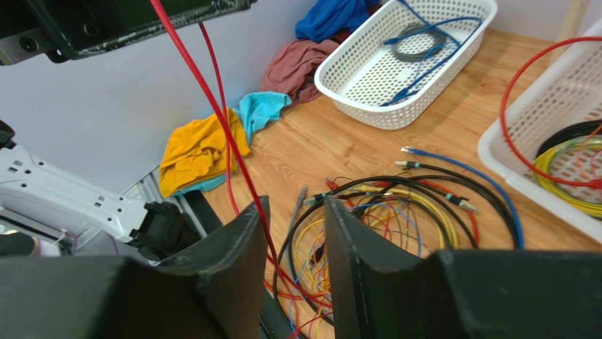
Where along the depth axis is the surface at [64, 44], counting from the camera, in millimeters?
132 mm

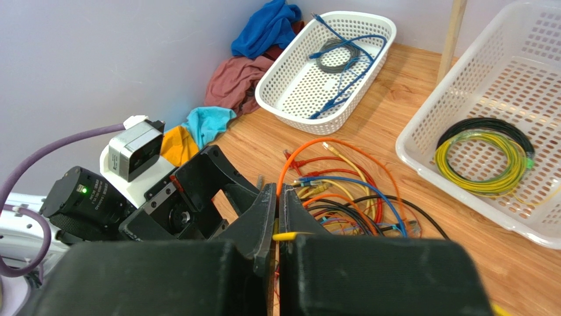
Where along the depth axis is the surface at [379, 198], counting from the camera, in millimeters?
541 mm

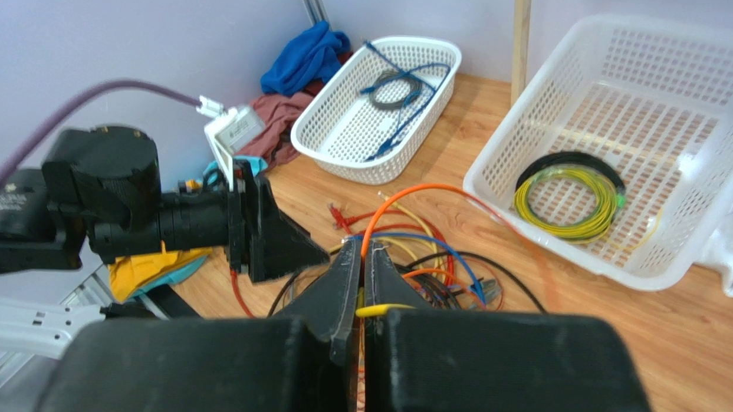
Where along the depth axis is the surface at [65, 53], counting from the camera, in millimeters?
601 mm

